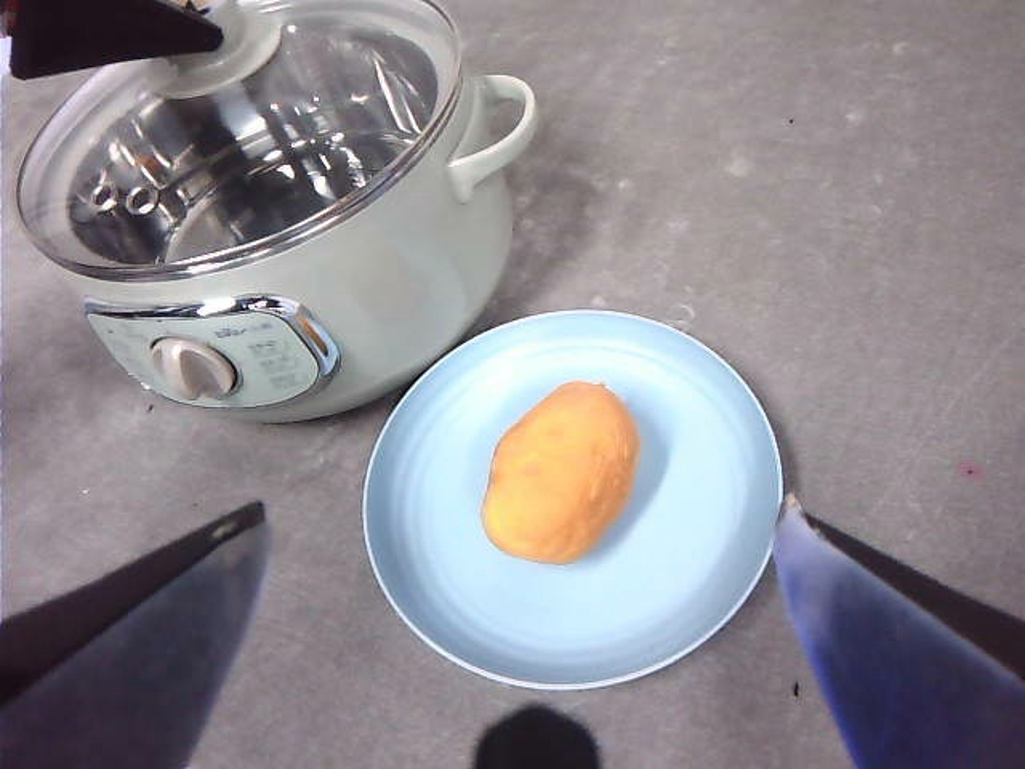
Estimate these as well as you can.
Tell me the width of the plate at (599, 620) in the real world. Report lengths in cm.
19.7 centimetres
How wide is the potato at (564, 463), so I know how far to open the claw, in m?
0.063 metres
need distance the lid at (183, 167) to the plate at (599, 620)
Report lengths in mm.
375 millimetres
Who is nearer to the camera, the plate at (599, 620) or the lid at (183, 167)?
the plate
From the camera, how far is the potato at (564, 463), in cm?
31.1 centimetres
